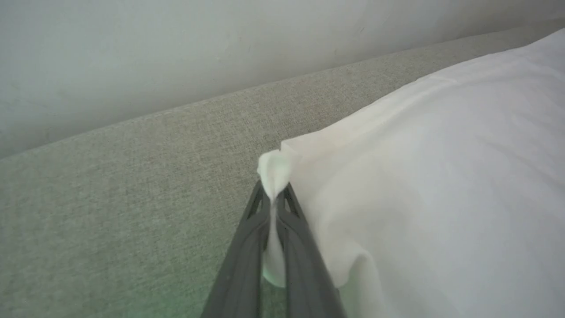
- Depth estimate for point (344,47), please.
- 255 mm.
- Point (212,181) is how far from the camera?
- 120 mm.
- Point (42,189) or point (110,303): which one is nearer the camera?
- Point (110,303).
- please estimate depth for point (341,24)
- 222 mm.
